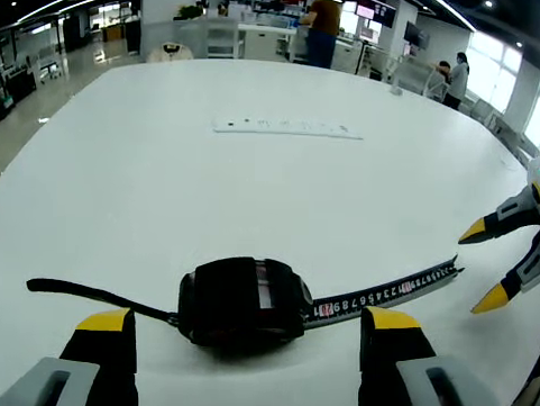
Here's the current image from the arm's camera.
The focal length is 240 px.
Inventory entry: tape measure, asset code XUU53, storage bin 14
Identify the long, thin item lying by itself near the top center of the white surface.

It is a white strip that looks like a ruler.

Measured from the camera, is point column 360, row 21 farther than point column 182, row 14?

Yes

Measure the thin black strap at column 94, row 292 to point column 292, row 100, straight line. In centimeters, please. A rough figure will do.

55 centimeters

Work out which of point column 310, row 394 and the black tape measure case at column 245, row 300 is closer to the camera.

The black tape measure case at column 245, row 300

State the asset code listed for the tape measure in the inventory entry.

The asset code listed for the tape measure is XUU53.

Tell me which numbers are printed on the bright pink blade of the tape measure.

The tape measure's blade is black rather than bright pink, with mostly white numbers printed on it.

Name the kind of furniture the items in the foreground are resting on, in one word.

Table

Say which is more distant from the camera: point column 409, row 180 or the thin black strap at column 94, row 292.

Point column 409, row 180

